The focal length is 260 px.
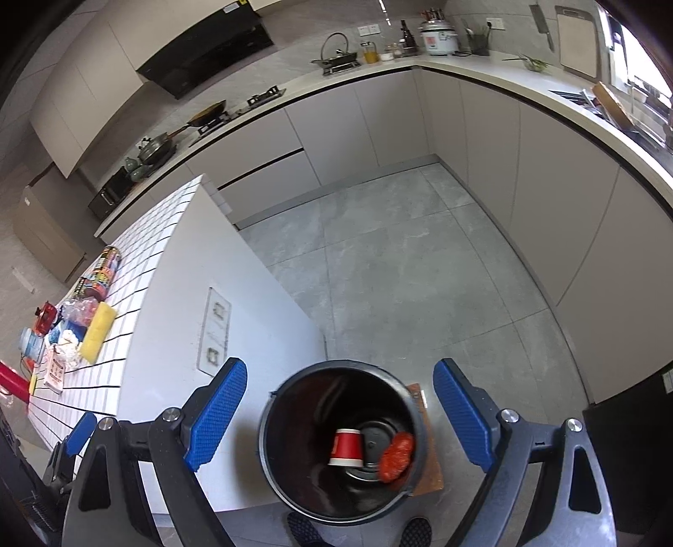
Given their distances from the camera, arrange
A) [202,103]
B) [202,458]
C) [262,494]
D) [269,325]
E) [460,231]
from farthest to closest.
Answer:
[202,103], [460,231], [269,325], [262,494], [202,458]

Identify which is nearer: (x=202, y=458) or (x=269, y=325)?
(x=202, y=458)

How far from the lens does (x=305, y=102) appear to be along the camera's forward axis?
124.9 cm

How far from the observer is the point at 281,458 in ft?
1.137

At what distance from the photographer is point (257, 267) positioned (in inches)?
29.83

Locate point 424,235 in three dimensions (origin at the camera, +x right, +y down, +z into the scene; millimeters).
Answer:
(472, -300, 1343)

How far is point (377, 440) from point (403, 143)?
1744 millimetres

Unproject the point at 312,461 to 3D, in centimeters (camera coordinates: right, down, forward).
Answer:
(-5.1, 33.5, 42.5)

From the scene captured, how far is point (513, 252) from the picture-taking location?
109.5 centimetres

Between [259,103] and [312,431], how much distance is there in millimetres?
1782

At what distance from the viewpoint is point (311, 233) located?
5.443ft

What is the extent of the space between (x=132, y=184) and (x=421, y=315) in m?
2.676

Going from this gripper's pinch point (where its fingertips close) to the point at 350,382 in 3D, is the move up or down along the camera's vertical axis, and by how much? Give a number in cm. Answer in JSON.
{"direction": "down", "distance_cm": 11.5}

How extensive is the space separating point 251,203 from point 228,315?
1.506 m

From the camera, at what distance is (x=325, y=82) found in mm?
1172

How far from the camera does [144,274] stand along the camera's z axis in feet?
1.108

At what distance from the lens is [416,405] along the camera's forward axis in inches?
11.69

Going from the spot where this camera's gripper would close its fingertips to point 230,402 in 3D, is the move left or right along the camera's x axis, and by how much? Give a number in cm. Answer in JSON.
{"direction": "left", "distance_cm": 4.4}

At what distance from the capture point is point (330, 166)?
5.433 ft

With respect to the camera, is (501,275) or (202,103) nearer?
(501,275)

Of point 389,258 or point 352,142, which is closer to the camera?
point 389,258

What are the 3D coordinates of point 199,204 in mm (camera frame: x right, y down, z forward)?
(-314, -194, 501)

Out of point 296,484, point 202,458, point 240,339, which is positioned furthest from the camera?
point 240,339

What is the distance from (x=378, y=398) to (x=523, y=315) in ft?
2.871

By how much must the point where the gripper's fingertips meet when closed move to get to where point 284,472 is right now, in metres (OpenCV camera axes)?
(-0.087, 0.253, 0.200)

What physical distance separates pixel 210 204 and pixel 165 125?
6.484 feet

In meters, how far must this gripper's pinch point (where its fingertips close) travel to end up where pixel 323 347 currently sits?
1.036
